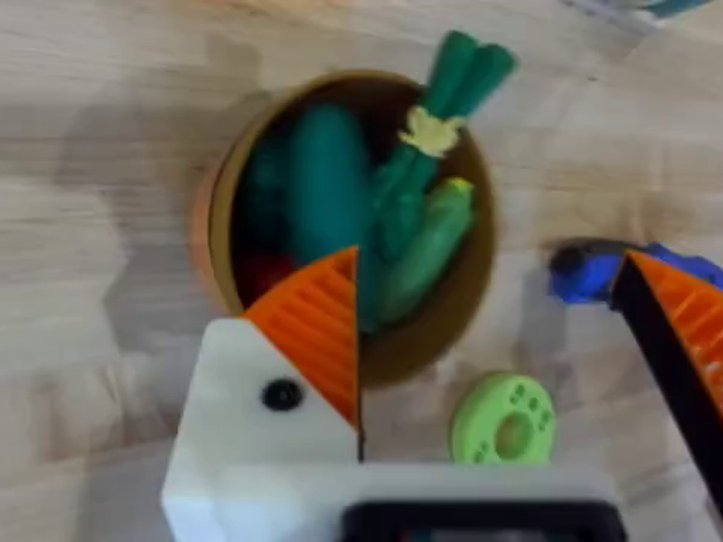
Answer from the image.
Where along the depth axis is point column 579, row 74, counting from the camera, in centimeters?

46.0 centimeters

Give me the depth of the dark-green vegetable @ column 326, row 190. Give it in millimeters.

255 millimeters

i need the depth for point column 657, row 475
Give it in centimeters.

51.0 centimeters

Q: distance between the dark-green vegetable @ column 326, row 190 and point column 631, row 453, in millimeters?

405 millimeters

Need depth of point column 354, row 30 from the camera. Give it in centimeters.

35.4 centimeters

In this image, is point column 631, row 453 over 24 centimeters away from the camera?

yes

